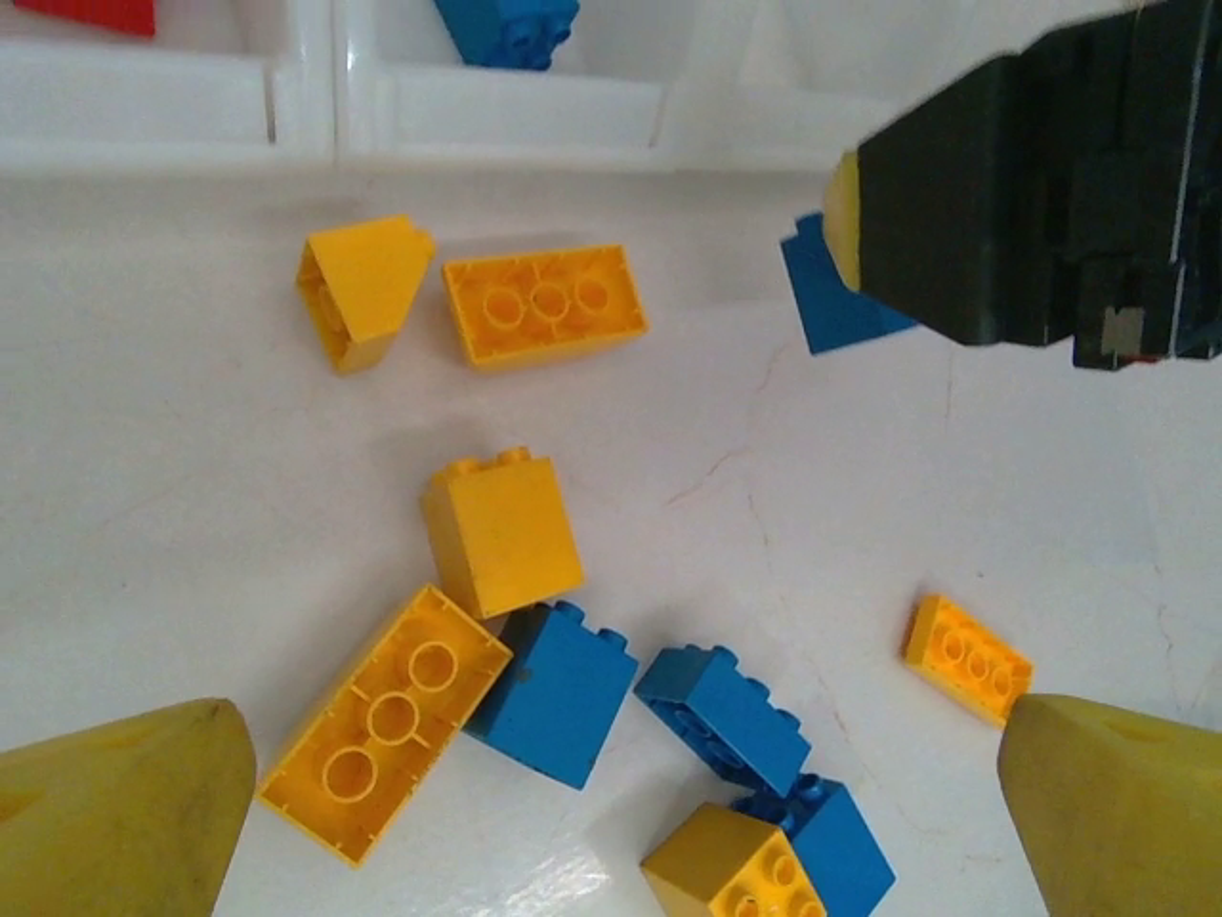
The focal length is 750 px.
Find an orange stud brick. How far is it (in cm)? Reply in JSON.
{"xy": [951, 650], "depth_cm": 30.9}
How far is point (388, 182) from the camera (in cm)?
24.2
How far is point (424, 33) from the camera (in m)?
0.257
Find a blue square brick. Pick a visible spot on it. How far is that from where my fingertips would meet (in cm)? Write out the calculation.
Where the fingertips would meet: pixel (624, 736), depth ≈ 9.4 cm
Blue square brick: pixel (548, 711), depth ≈ 20.1 cm
Forward = object depth − fingertip depth = 20.1 − 9.4 = 10.7 cm
Right of the fingertips ≈ -1.8 cm
Down from the fingertips ≈ 3.3 cm
Straight-line distance = √(forward² + right² + down²) = √(10.7² + (-1.8)² + 3.3²) = 11.3 cm
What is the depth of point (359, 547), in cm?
21.6
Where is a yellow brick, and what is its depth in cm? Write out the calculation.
Location: (363, 272)
Edges: (348, 227), (395, 333)
Size in pixels = √((395 − 348)² + (333 − 227)²) = 116 px
Real size ≈ 3.1 cm
Distance from the camera = focal length × real size ÷ size in pixels = 750 × 3.1 ÷ 116 = 20.0 cm
